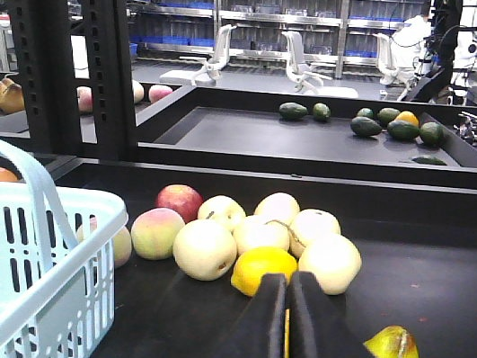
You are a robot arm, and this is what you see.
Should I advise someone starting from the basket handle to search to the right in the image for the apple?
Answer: yes
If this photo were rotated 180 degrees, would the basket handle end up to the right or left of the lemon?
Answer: right
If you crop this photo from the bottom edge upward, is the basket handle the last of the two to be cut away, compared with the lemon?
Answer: yes
